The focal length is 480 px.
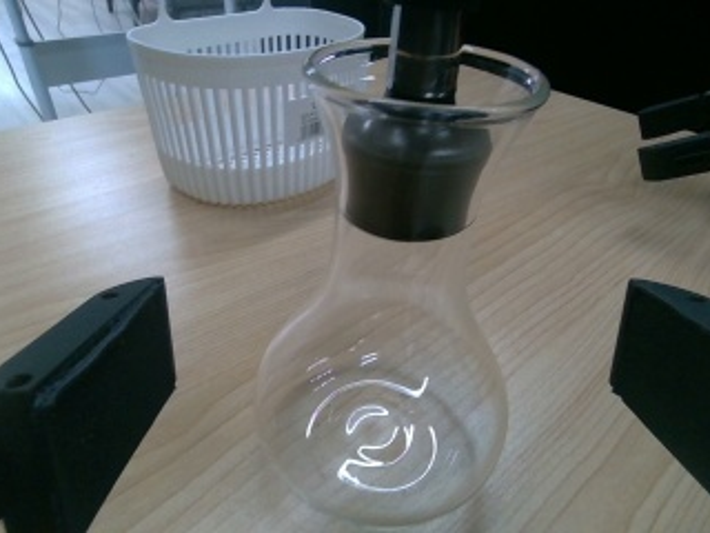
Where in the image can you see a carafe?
[384, 409]

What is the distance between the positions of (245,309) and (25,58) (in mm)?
1792

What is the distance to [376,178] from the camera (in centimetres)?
10.7

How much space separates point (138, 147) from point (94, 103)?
1.978 meters

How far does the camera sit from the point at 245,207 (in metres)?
0.333

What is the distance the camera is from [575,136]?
18.10 inches

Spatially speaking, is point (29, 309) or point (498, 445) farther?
point (29, 309)

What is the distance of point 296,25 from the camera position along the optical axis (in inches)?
14.89

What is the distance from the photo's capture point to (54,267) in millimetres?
273

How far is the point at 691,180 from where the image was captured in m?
0.390

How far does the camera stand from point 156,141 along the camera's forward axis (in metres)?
0.320

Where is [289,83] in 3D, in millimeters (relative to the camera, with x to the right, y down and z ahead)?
(-38, -107, 282)

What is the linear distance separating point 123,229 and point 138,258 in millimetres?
36

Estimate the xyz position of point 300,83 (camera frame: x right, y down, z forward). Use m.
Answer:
(-0.033, -0.110, 0.288)

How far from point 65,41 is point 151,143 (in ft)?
5.138

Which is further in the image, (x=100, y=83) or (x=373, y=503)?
(x=100, y=83)

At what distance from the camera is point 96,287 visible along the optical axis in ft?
0.854
